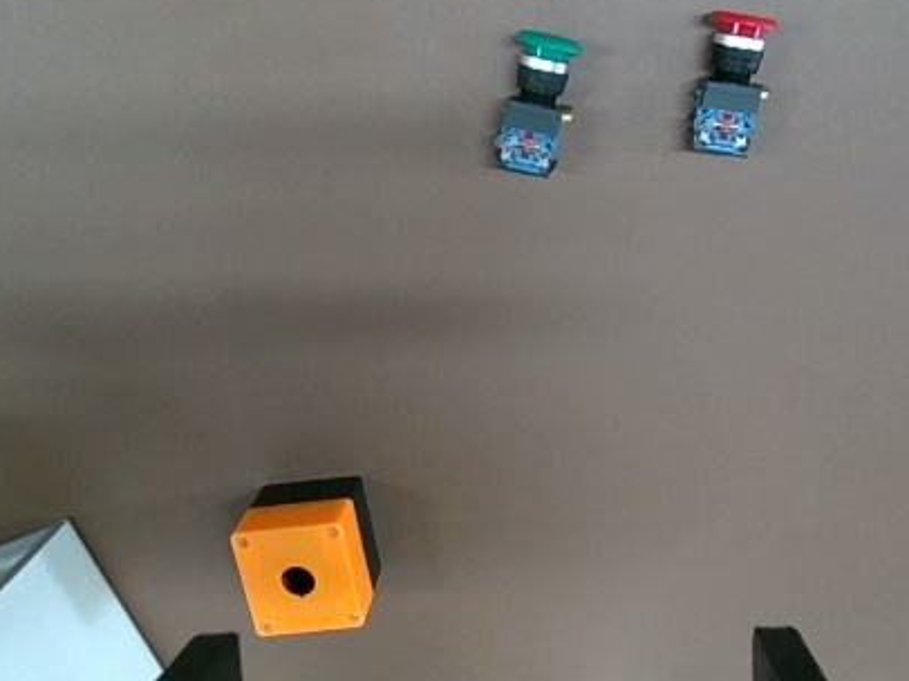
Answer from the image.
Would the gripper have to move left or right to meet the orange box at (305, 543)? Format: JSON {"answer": "left"}
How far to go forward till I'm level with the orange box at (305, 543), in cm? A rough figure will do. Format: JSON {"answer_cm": 37}
